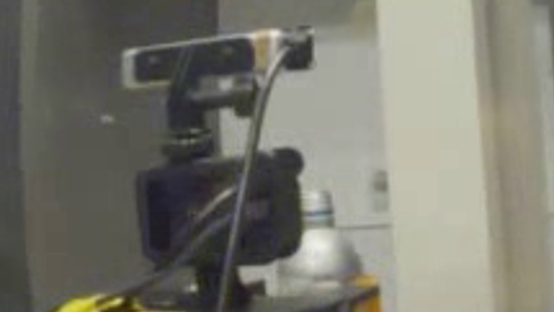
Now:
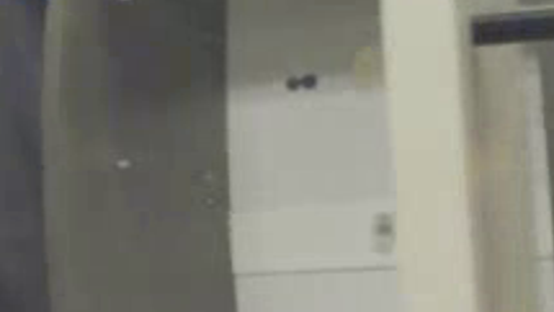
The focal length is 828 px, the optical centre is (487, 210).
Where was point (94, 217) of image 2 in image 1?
[76, 177]
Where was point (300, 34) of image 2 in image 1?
out of view
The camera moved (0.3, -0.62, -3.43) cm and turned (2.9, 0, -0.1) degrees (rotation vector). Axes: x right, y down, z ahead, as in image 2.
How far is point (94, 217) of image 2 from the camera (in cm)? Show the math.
Match in image 1: (76, 177)
Lens distortion: too large to triangulate
Estimated depth ≈ 55.9 cm
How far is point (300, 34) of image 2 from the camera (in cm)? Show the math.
Match in image 1: out of view, so can't triangulate
Estimated depth ≈ 75.3 cm
